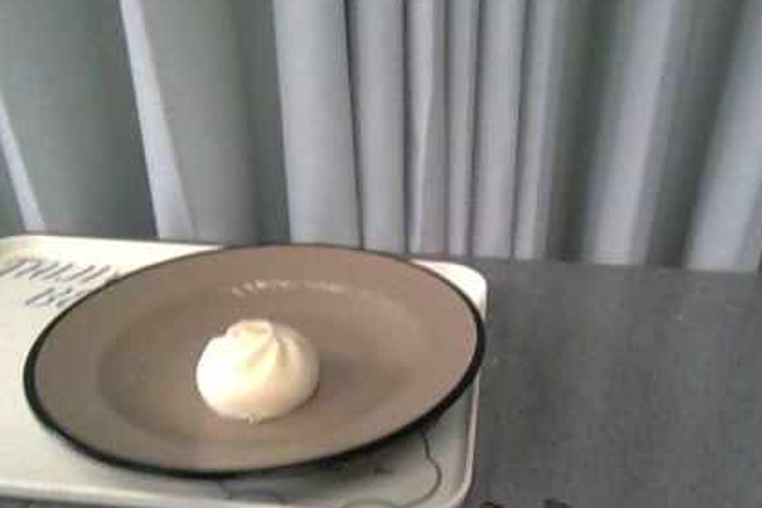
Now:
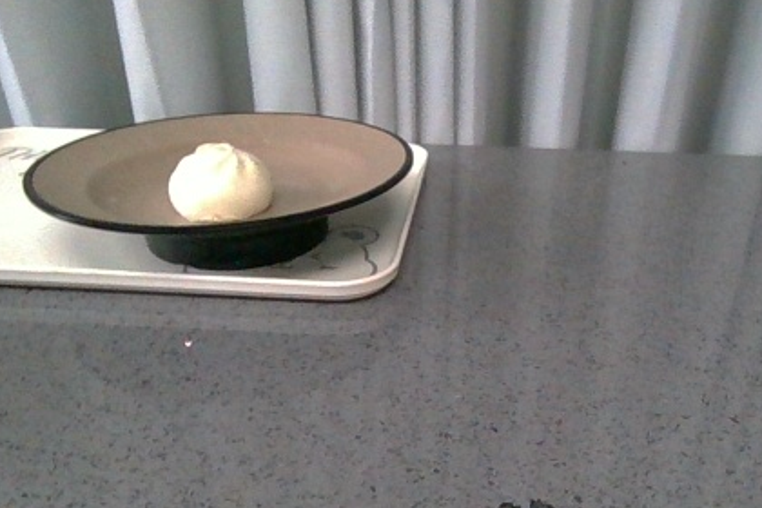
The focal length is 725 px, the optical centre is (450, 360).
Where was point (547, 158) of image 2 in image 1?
[615, 279]
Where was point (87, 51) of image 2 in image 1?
[107, 147]
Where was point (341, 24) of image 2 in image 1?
[391, 131]
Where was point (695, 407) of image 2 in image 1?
out of view
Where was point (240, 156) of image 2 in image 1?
[281, 340]
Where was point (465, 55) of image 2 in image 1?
[528, 165]
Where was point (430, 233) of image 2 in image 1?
[499, 409]
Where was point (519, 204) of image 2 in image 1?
[596, 358]
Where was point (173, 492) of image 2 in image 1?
out of view
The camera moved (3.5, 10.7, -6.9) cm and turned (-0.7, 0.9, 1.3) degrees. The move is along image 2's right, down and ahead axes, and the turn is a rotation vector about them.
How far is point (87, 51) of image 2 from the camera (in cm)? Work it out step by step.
Same point in image 1: (107, 147)
Lens distortion: small
With the camera's turn undone = (107, 147) rotated by (0.7, -0.9, -1.3) degrees = (87, 144)
Disparity in y = 144 - 51 = 93 px
Pixels from centre = 144 - 360 = -216 px
Depth = (focal length * move down - pixels from centre * move ahead) / disparity = (725 * 10.7 - (-216) * (-6.9)) / 93 = (7757.5 - 1490.4) / 93 = 6267.1 / 93 = 67.4 cm
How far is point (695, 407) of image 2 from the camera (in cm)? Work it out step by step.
Same point in image 1: out of view, so can't triangulate
Estimated depth: about 31.9 cm
